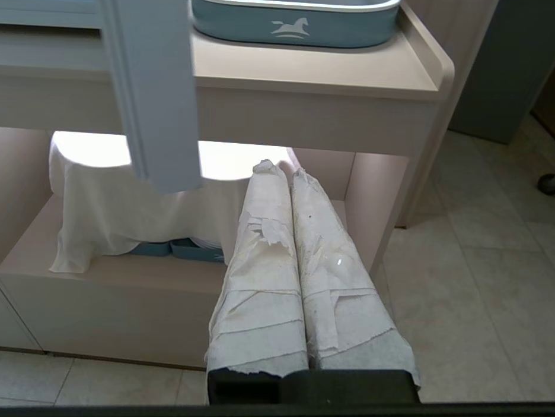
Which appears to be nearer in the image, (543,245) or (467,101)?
(543,245)

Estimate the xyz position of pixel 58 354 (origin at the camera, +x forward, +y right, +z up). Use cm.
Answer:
(111.9, -65.9, -43.9)

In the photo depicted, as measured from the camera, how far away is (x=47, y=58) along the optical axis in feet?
1.69

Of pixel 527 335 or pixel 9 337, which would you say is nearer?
pixel 9 337

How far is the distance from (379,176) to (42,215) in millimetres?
841

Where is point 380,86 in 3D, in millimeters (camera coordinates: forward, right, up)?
(500, 131, 156)

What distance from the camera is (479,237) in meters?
1.57

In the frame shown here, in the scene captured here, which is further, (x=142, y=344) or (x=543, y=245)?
(x=543, y=245)

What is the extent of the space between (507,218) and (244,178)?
138.3 cm

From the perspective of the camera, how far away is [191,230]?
83.8 centimetres

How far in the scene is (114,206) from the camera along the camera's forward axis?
0.80 metres

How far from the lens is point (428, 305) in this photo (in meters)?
1.34

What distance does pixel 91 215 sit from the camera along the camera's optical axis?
2.667 feet

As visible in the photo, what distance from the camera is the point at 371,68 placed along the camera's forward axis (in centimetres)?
54.3

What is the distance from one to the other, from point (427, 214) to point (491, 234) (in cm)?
25.1

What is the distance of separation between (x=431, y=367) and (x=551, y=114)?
1745mm

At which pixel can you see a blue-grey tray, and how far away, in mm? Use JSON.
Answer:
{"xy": [295, 21], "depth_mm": 572}

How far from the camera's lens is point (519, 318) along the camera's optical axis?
134.6 centimetres
